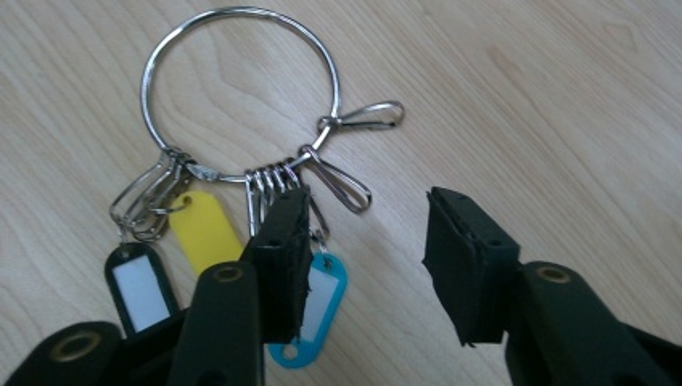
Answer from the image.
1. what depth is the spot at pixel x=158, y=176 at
Approximately 14.9 cm
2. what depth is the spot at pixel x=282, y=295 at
Approximately 7.4 cm
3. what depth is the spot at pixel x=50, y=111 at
Approximately 15.2 cm
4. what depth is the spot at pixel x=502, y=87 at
Approximately 16.7 cm
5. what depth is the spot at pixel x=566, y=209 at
Approximately 16.0 cm
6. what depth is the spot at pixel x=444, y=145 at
Approximately 16.1 cm
